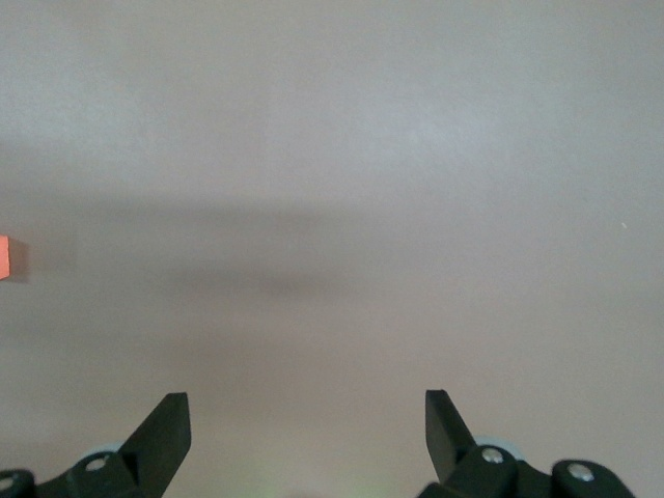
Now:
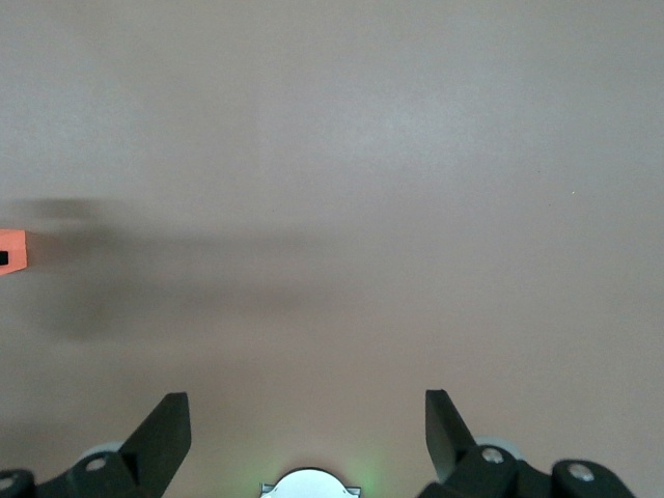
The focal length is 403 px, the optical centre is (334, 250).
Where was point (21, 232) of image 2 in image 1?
[4, 239]
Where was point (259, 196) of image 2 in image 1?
[263, 212]
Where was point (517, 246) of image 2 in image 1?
[552, 282]
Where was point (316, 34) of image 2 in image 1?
[335, 31]
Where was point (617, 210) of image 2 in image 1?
out of view
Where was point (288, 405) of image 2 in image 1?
[285, 438]
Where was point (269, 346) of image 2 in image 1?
[266, 374]
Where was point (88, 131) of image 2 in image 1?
[78, 131]
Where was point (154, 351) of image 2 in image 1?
[142, 371]
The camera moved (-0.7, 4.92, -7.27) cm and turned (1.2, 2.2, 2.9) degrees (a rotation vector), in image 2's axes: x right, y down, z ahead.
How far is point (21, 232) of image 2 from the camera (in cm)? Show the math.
Match in image 1: (4, 239)
Lens distortion: small
With the camera's turn undone = (4, 239) rotated by (-1.2, -2.2, -2.9) degrees = (-23, 265)
Shift in x = -23 - 21 = -44 px
Pixels from centre = -23 - 334 = -357 px
Depth = (focal length · move right - pixels from centre · move ahead) / shift = (403 · (-0.7) - (-357) · (-7.27)) / (-44) = (-282.1 - 2595.39) / (-44) = -2877.49 / (-44) = 65.4 cm
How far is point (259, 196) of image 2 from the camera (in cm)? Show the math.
Match in image 1: (263, 212)
Lens distortion: small
With the camera's turn undone = (263, 212) rotated by (-1.2, -2.2, -2.9) degrees = (245, 224)
Shift in y = 224 - 196 = 28 px
Pixels from centre = 224 - 250 = -26 px
Depth = (focal length · move down - pixels from centre · move ahead) / shift = (403 · 4.92 - (-26) · (-7.27)) / 28 = (1982.76 - 189.02) / 28 = 1793.74 / 28 = 64.1 cm
